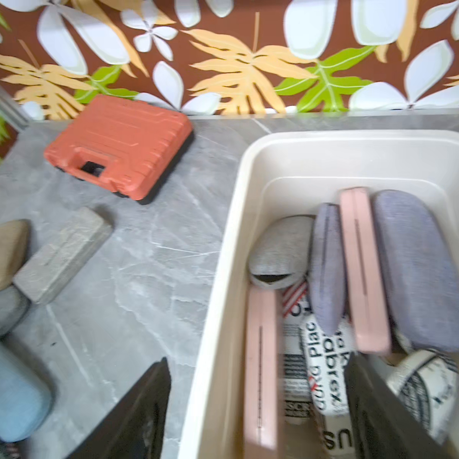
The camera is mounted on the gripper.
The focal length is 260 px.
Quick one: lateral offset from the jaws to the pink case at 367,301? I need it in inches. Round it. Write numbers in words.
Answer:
right by four inches
